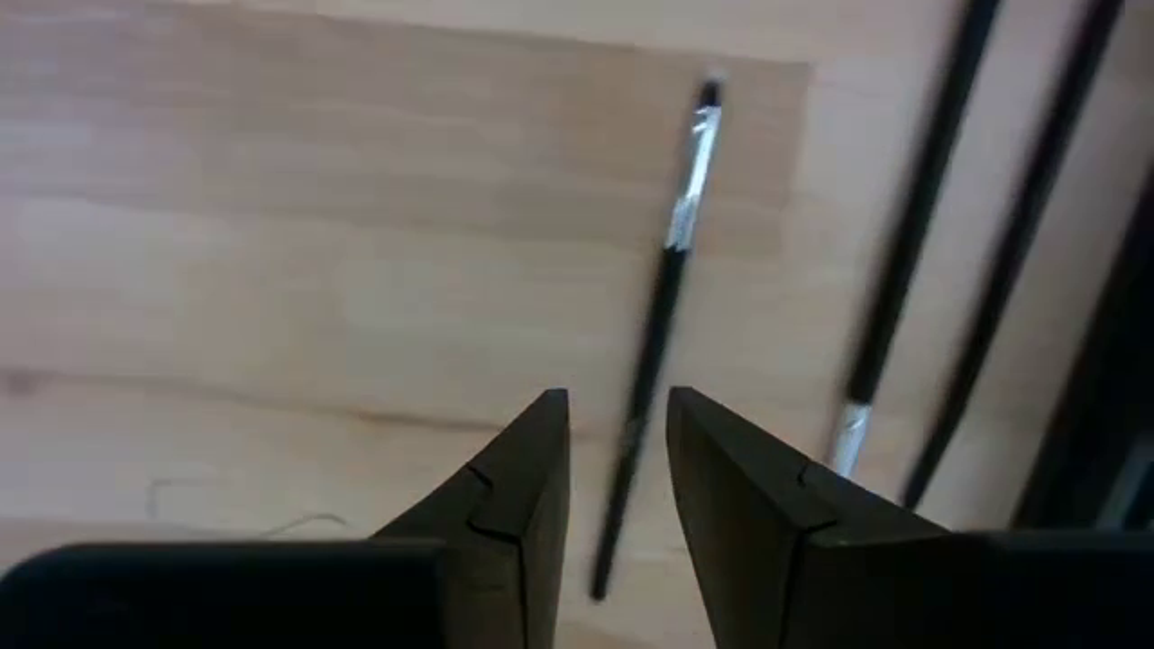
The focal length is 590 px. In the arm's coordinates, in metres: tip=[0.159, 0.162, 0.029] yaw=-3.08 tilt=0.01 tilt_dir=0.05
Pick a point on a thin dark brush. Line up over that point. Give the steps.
Thin dark brush: pixel (659, 325)
Where the gripper would land: (617, 335)
Gap right in the image: about 0.010 m
Gap up in the image: about 0.003 m
Image right, in the arm's axes = (cos(yaw), sin(yaw)) = (cos(-3.08), sin(-3.08)) = (-0.998, -0.062)
Image up, in the arm's axes = (-sin(yaw), cos(yaw)) = (0.062, -0.998)
Move = gap right * image right + gap up * image up = 0.010 * (-0.998, -0.062) + 0.003 * (0.062, -0.998) = (-0.010, -0.004) m
Goal = tip + move = (0.159, 0.162) + (-0.010, -0.004) = (0.149, 0.158) m
Length of the move = sqrt((-0.010)^2 + (-0.004)^2) = 0.011 m
Already lined up (within 0.02 m)? 0.011 < 0.02, so yes
